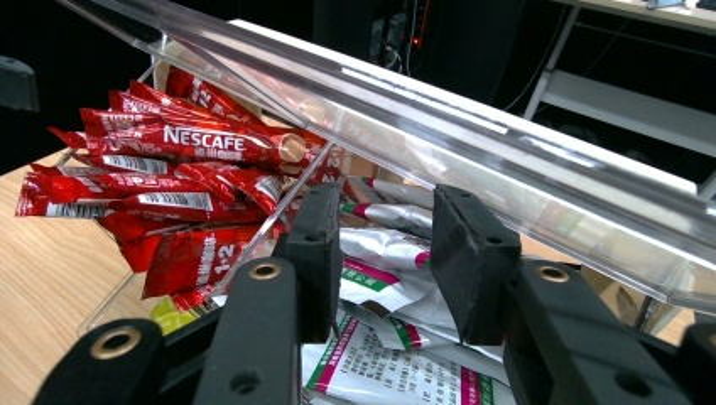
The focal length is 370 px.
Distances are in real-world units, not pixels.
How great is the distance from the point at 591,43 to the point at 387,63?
905 millimetres

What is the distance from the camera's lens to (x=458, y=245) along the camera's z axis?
82mm

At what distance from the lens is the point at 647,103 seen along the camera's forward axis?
1.498 meters

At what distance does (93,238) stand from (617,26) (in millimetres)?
1927

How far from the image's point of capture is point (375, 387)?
124mm

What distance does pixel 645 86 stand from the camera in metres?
1.526

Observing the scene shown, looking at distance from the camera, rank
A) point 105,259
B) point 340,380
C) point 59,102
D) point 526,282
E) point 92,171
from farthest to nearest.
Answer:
1. point 59,102
2. point 105,259
3. point 92,171
4. point 340,380
5. point 526,282

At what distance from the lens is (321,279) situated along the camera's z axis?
0.251ft

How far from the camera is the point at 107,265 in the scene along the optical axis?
0.394m

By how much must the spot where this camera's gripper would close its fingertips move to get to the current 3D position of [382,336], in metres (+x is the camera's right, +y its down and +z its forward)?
(0.001, 0.045, 0.029)

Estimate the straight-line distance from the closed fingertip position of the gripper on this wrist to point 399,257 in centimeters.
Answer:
3.2

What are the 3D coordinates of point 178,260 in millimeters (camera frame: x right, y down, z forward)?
(-68, 22, 139)

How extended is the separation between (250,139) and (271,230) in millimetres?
57

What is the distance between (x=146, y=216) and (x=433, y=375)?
14.3 centimetres

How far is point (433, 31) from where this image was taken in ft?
5.361

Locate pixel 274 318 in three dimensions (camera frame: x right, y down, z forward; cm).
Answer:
(-1.4, 1.9, 6.0)

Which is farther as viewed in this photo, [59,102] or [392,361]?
[59,102]

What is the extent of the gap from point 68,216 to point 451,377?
0.585ft

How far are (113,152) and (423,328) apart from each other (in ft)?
0.568

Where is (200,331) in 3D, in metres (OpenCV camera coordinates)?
(-0.029, 0.024, 0.068)

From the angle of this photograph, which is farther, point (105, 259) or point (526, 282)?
point (105, 259)

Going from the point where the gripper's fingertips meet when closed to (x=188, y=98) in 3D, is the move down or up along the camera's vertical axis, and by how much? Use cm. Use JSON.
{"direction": "up", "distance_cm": 7.0}

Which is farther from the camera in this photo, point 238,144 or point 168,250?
point 238,144

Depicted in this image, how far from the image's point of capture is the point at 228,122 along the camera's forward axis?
7.93 inches

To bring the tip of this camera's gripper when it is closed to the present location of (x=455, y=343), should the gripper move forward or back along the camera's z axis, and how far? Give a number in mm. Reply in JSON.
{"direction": "forward", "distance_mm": 31}

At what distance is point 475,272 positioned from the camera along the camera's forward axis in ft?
0.237

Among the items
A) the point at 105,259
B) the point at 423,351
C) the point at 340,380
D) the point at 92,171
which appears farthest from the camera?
the point at 105,259
